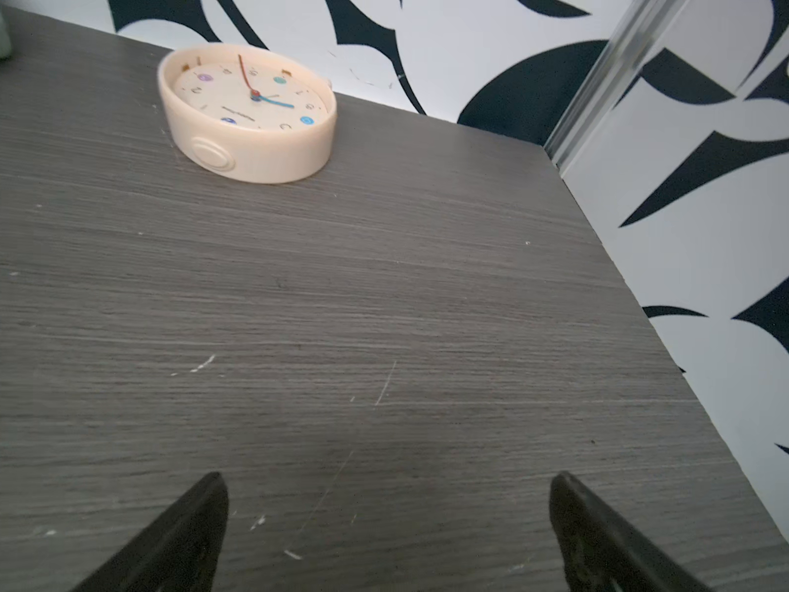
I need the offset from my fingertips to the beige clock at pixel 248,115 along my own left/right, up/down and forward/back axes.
9.7 cm to the left / 8.9 cm up / 19.0 cm forward.

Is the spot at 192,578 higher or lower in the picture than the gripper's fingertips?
Lower.

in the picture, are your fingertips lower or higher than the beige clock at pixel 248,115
Lower.

